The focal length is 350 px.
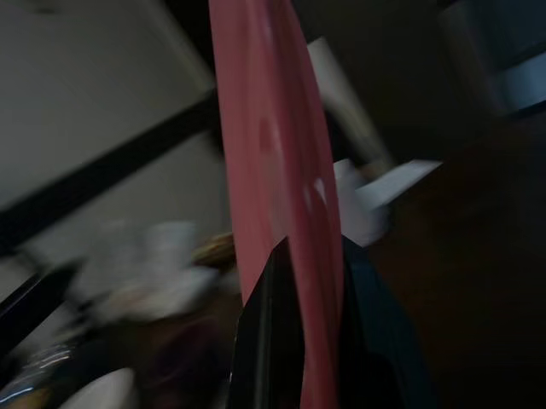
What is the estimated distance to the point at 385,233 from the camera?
20.12 inches

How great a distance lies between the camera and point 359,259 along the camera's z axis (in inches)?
2.97

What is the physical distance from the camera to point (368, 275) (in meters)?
0.072

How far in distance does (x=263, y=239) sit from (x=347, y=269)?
51 mm

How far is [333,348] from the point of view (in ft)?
0.214

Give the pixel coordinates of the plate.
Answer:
(269, 145)

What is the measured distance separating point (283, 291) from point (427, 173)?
0.606 metres

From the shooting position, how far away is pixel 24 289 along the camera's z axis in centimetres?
22.7

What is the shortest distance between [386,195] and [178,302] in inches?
17.86

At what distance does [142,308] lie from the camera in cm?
77.1

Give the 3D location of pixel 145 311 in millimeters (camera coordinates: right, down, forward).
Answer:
(-284, 255, 770)

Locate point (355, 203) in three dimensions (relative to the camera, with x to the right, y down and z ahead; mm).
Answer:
(116, 8, 488)

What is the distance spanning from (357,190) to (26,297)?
0.392m

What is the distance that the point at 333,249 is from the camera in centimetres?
7.2

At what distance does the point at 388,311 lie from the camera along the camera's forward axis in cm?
6.7
